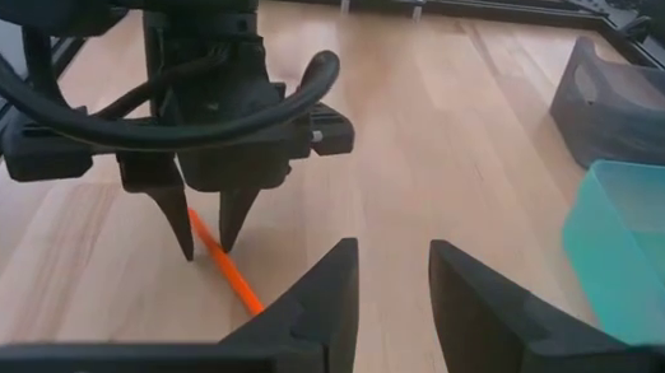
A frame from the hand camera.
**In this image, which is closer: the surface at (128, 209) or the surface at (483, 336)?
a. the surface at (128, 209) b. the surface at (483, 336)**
b

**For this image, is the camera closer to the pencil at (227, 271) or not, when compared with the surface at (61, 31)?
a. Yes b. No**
b

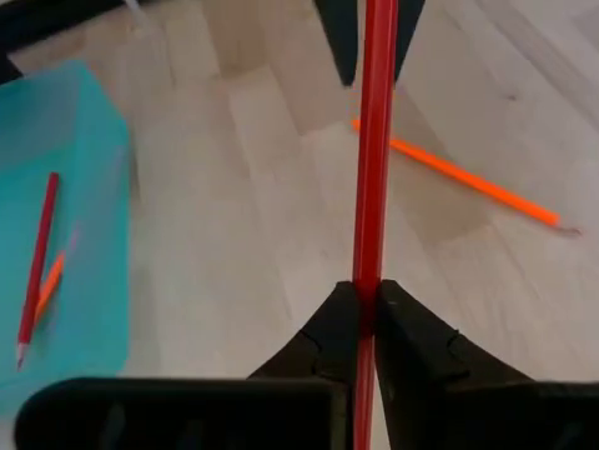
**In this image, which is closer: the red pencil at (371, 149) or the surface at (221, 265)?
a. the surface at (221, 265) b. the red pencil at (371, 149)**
b

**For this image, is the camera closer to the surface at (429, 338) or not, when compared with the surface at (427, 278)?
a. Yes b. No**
a

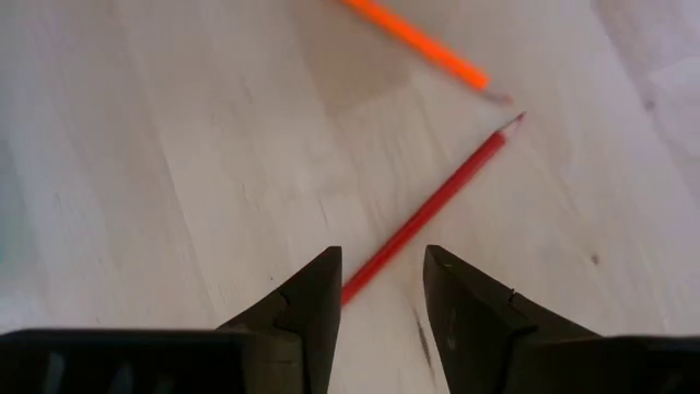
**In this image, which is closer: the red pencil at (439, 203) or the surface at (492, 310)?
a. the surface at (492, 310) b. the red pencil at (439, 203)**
a

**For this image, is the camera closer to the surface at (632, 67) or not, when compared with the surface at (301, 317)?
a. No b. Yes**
a

